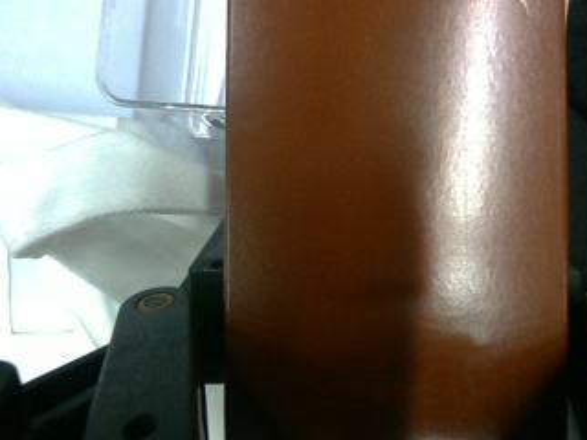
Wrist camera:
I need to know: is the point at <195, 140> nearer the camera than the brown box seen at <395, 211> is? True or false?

False

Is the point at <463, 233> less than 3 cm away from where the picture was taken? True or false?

False

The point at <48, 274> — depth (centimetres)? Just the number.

22.6

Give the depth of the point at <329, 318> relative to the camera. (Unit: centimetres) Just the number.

6.7

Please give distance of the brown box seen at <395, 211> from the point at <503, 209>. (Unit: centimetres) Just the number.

1.8

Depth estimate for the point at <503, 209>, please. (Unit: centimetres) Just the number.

6.3

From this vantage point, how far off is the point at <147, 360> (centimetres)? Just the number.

6.4

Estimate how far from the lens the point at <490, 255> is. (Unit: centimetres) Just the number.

6.3

